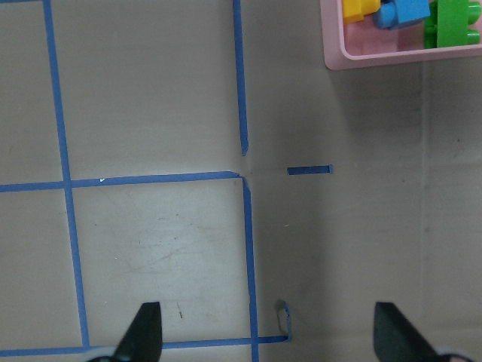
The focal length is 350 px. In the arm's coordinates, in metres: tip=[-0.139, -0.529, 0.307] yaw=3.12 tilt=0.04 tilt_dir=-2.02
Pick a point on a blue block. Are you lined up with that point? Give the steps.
Blue block: pixel (395, 14)
Going straight down, the gripper lands at: (250, 206)
Gap right in the image ≈ 0.178 m
Gap up in the image ≈ 0.232 m
Image right, in the arm's axes = (cos(yaw), sin(yaw)) = (cos(3.12), sin(3.12)) = (-1.000, 0.022)
Image up, in the arm's axes = (-sin(yaw), cos(yaw)) = (-0.022, -1.000)
Move = gap right × image right + gap up × image up = 0.178 × (-1.000, 0.022) + 0.232 × (-0.022, -1.000) = (-0.183, -0.228) m
Target = tip + move = (-0.139, -0.529) + (-0.183, -0.228) = (-0.322, -0.757) m
Distance to move = √((-0.183)² + (-0.228)²) = 0.292 m
Lined up (within 0.02 m)? 0.292 ≥ 0.02, so no
